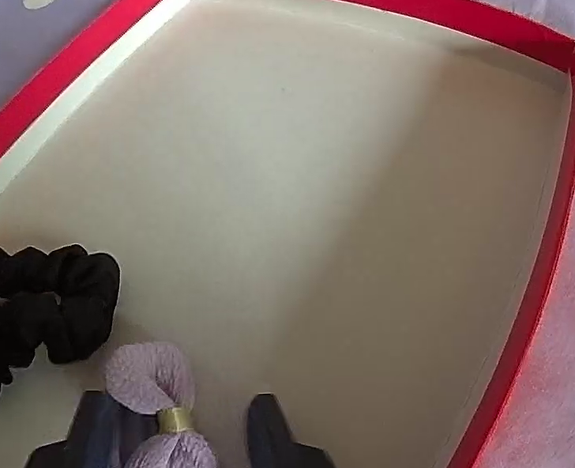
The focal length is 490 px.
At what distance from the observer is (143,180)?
183 mm

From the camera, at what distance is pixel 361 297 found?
0.478 ft

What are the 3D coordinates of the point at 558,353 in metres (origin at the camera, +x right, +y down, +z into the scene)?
(0.082, 0.032, 0.125)

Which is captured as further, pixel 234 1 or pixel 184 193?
pixel 234 1

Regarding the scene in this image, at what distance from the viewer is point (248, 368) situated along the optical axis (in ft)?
0.451

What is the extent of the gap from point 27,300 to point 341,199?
0.107 m

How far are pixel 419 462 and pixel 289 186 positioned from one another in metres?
0.100

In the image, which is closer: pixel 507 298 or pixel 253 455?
pixel 253 455

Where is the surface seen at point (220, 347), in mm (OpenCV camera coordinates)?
(-19, 34, 142)

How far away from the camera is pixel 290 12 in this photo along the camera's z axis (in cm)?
22.8

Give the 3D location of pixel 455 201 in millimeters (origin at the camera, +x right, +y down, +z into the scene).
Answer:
(58, -12, 160)

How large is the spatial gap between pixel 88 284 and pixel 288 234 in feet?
0.220

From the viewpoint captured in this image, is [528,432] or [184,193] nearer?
[528,432]

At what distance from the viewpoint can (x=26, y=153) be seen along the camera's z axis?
199 millimetres

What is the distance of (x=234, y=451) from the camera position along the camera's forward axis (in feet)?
0.407

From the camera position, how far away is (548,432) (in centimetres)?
11.3

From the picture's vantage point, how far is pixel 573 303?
133 millimetres

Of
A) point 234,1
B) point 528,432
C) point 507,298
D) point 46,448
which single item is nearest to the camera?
point 46,448

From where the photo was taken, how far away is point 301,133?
0.606 ft

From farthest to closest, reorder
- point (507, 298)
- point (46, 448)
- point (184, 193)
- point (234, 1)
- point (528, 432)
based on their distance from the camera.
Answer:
1. point (234, 1)
2. point (184, 193)
3. point (507, 298)
4. point (528, 432)
5. point (46, 448)

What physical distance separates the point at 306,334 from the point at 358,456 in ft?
0.128

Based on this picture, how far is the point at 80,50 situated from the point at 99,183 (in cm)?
7.5

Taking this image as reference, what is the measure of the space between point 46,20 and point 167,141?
15.5 cm
